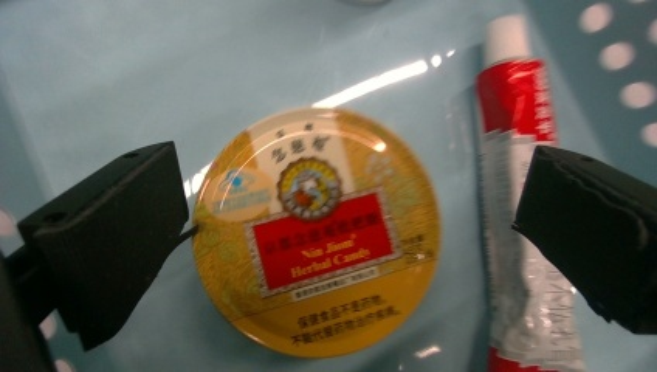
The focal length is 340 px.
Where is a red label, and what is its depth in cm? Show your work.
Pixel: (309, 250)
Edges: (259, 260), (386, 225)
Size in the image = √((386 − 259)² + (260 − 225)²) = 132 px
True size ≈ 3.7 cm
Depth = focal length × true size ÷ size in the image = 340 × 3.7 ÷ 132 = 9.5 cm
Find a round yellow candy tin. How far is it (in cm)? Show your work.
Pixel: (318, 220)
Edges: (197, 233), (439, 233)
Size in the image = 439 − 197 = 242 px
True size ≈ 6.9 cm
Depth = focal length × true size ÷ size in the image = 340 × 6.9 ÷ 242 = 9.7 cm
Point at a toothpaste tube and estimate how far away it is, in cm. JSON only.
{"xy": [535, 338], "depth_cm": 10.4}
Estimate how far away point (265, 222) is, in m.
0.094
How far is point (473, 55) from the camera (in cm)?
13.0
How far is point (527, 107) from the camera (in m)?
0.108
